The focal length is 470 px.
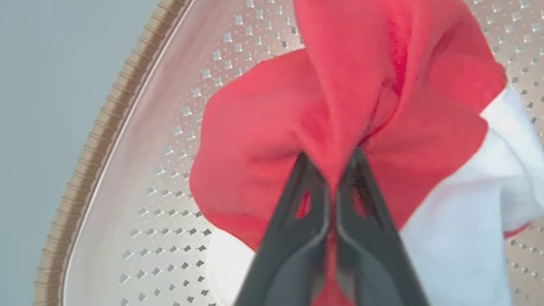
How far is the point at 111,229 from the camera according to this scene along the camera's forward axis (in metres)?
0.255

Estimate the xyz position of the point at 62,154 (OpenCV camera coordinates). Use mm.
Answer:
(-182, 1, 426)

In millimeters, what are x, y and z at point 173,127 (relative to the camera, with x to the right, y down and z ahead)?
(-54, -14, 265)

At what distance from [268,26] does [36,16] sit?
27.9cm

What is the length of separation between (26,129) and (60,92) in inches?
1.81

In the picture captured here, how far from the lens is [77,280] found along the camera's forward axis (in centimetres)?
24.1

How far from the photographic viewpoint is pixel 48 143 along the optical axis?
16.96 inches

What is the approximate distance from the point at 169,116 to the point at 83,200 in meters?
0.061

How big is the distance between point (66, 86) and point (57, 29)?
0.183 feet

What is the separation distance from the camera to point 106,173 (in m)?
0.241

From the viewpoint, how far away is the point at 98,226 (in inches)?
9.74

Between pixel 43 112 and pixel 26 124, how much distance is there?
0.019 m

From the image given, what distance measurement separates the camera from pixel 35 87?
44.2cm

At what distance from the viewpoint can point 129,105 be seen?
0.240 metres

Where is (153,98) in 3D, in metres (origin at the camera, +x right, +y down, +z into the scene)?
(-0.060, -0.028, 0.247)

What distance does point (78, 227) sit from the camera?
0.782 feet

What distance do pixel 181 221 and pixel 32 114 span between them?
0.753ft

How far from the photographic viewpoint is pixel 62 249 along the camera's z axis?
233 mm
